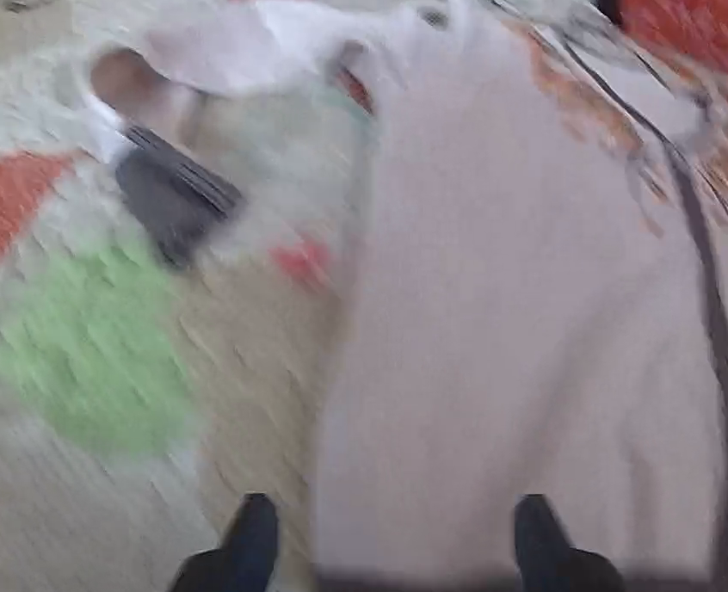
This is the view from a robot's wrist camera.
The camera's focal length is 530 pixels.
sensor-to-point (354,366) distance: 205 millimeters
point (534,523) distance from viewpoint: 98 millimeters
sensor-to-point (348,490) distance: 175 millimeters
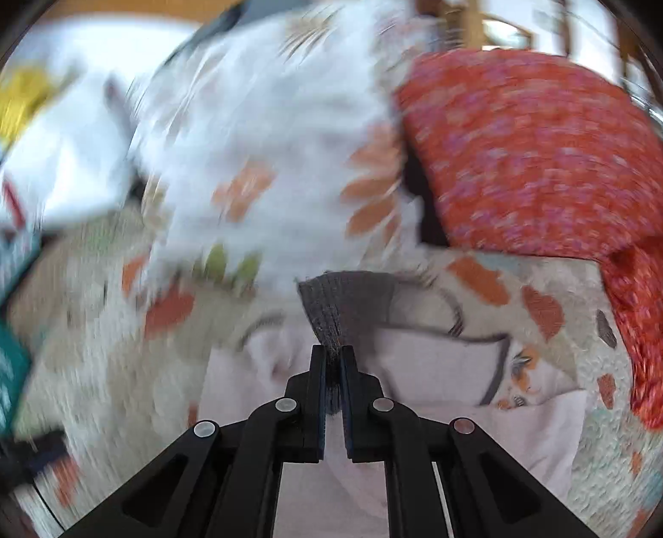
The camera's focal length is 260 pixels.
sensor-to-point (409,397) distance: 223 millimeters
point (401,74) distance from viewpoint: 247 millimeters
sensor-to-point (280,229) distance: 294 millimeters
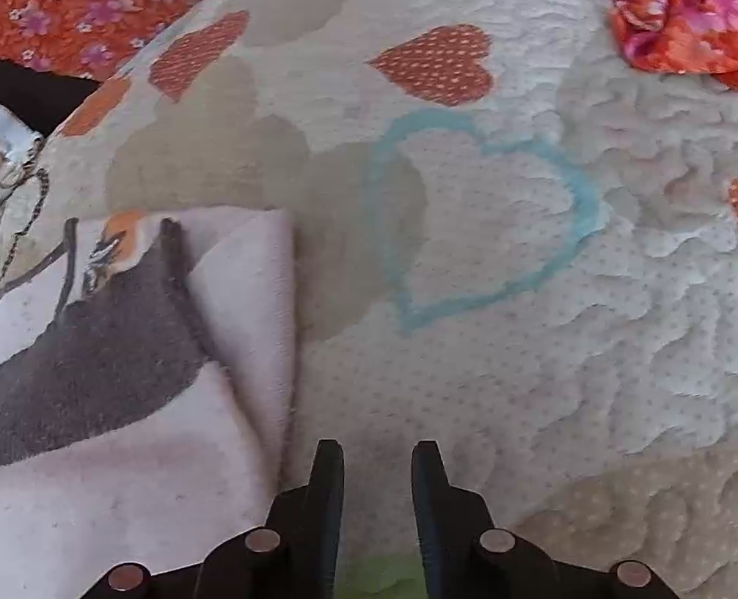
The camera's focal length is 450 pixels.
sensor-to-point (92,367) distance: 165 millimeters
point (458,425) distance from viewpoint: 130 millimeters
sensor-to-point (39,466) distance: 144 millimeters
